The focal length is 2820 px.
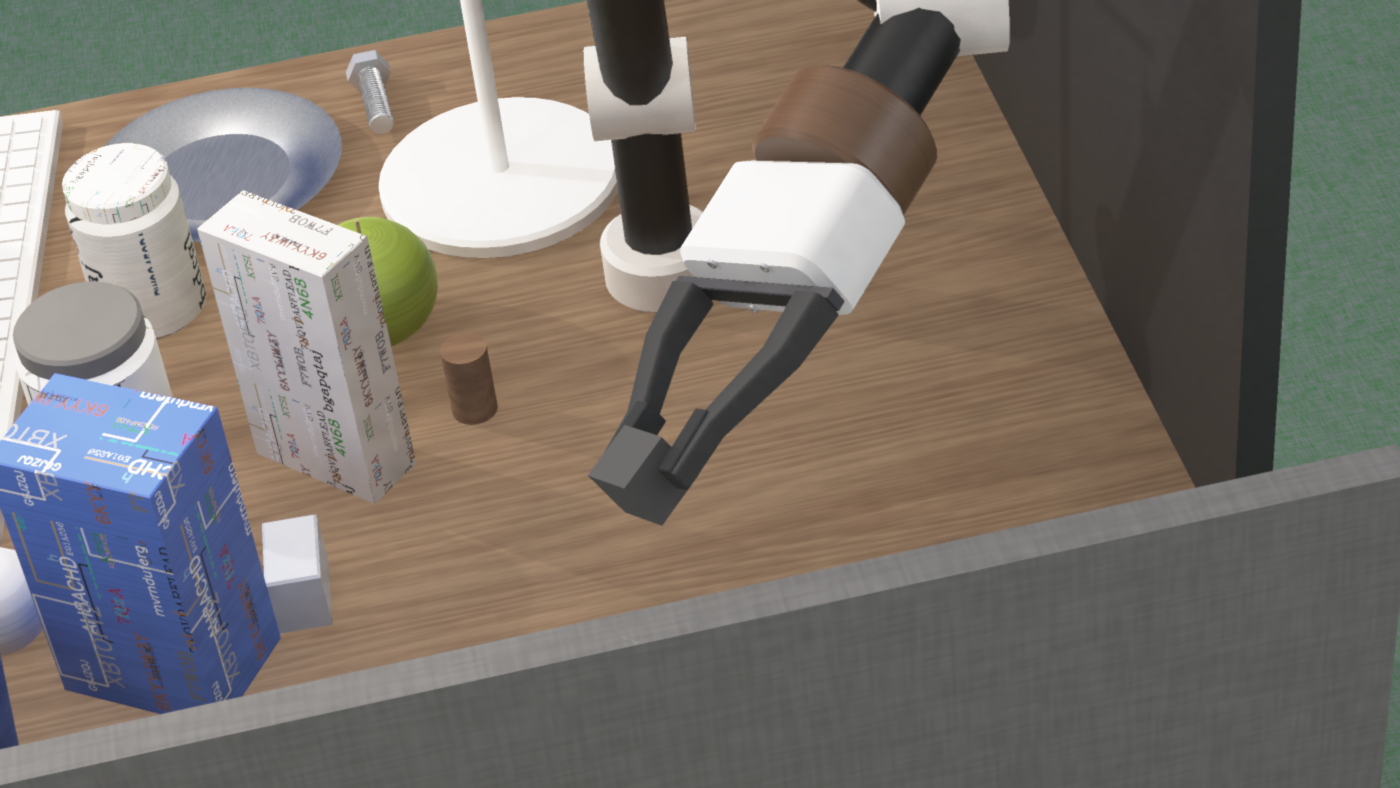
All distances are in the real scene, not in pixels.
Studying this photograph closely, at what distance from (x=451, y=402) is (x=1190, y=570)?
0.509 meters

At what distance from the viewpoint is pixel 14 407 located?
1.623 metres

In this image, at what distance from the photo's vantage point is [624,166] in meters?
1.601

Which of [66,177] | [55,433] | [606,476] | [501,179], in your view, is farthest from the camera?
[501,179]

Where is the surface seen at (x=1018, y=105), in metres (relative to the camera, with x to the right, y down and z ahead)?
(0.194, -0.176, 1.721)

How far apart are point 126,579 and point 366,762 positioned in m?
0.235

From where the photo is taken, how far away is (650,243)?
5.355 ft

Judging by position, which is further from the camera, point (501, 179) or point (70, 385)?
point (501, 179)

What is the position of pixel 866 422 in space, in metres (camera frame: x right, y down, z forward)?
(0.092, 0.016, 1.566)

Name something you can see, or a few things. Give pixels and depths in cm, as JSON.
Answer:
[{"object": "box", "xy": [309, 344], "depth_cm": 149.0}, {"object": "cube", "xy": [637, 475], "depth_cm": 117.2}]

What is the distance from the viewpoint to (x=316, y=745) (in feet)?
3.898

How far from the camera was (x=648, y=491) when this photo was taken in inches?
46.32

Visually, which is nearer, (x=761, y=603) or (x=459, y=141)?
(x=761, y=603)

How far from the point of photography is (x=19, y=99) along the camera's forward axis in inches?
127.93

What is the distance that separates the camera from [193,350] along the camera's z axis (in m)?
1.666

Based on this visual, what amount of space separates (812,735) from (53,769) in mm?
328

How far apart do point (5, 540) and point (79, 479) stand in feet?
0.778

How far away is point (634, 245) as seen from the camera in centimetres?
163.9
